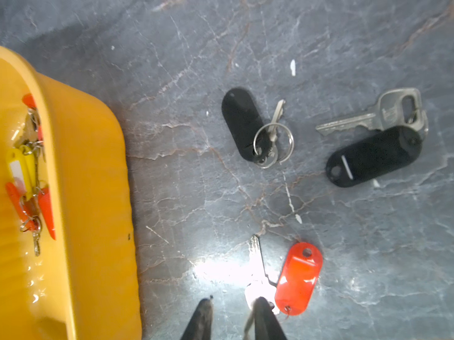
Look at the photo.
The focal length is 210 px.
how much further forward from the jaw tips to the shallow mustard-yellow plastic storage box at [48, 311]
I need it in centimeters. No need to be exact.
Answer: About 8 centimeters, forward only.
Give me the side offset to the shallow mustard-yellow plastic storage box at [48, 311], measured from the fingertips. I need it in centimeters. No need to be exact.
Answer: 20 centimeters to the left, roughly.
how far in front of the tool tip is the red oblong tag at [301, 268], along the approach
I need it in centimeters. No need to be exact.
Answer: Estimated 4 centimeters.
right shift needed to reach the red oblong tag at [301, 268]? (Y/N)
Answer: Y
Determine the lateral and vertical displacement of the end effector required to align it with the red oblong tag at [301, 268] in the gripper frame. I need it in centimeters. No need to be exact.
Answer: Shift 4 centimeters to the right and 2 centimeters down.
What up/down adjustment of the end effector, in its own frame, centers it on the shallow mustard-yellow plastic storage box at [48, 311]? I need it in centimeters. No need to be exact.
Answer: It's 12 centimeters down.
